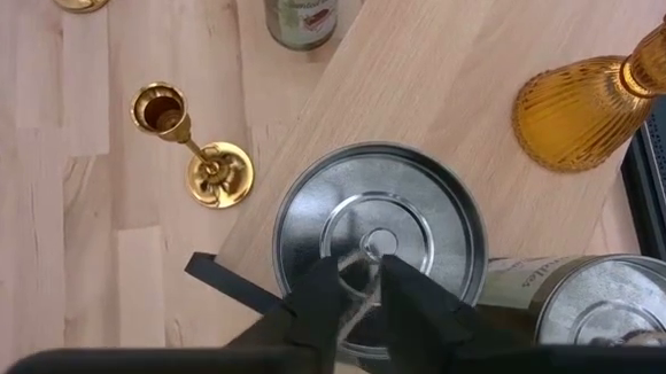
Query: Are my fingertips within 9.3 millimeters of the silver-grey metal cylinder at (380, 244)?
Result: no
